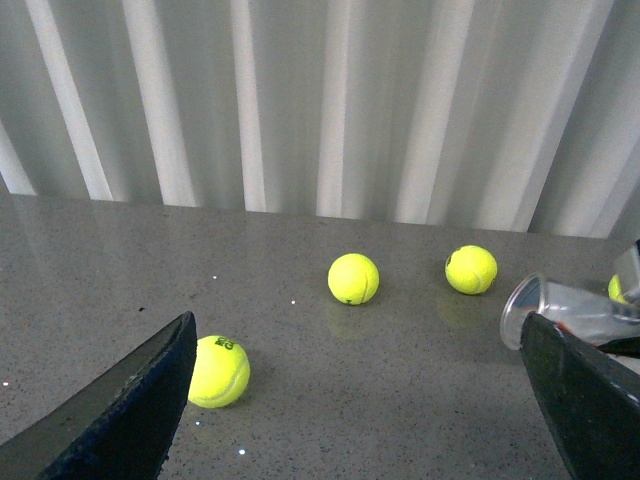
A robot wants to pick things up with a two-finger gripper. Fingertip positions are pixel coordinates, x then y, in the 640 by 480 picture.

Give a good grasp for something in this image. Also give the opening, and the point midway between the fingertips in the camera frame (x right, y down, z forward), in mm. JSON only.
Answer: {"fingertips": [[445, 257], [492, 286]], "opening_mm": 80, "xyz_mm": [209, 36, 560]}

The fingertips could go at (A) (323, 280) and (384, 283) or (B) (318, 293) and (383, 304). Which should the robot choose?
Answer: A

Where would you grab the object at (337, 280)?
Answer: [[321, 278], [385, 283]]

